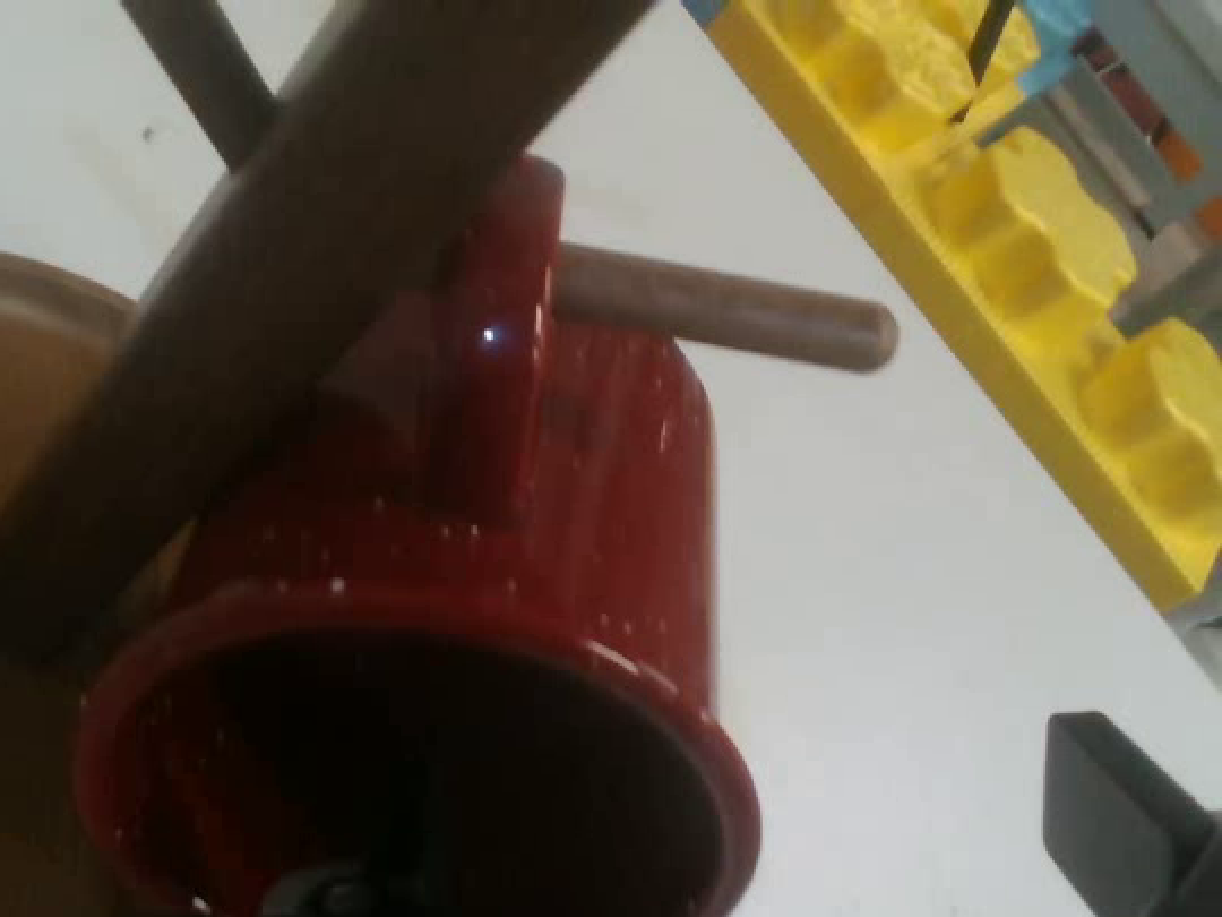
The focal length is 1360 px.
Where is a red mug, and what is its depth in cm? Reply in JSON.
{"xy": [440, 623], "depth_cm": 17.0}
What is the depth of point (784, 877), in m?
0.361
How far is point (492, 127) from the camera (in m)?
0.155
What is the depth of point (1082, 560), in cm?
54.1
